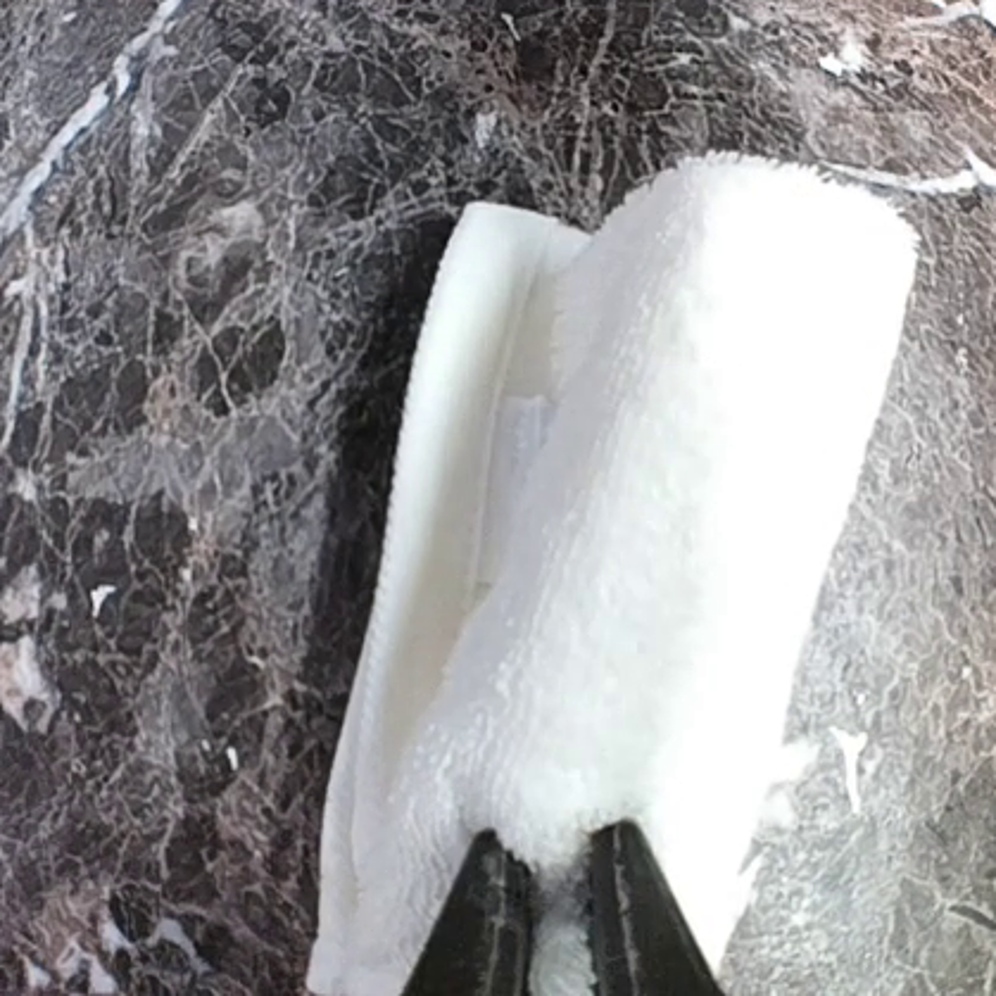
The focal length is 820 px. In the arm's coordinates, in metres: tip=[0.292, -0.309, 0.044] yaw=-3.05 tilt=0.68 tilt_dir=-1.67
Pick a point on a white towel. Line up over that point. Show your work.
White towel: at (574, 697)
Going straight down, the gripper lands at: (560, 861)
Offset right in the picture ≈ 0.000 m
Offset up in the picture ≈ 0.022 m
Picture right, in the arm's axes = (cos(yaw), sin(yaw)) = (cos(-3.05), sin(-3.05)) = (-0.996, -0.091)
Picture up, in the arm's axes = (-sin(yaw), cos(yaw)) = (0.091, -0.996)
Move = offset right * picture right + offset up * picture up = 0.000 * (-0.996, -0.091) + 0.022 * (0.091, -0.996) = (0.002, -0.022) m
New position = tip + move = (0.292, -0.309) + (0.002, -0.022) = (0.294, -0.331) m
Length of the move = sqrt(0.002^2 + (-0.022)^2) = 0.022 m
Lined up to begin with (within 0.02 m)? 0.022 >= 0.02, so no
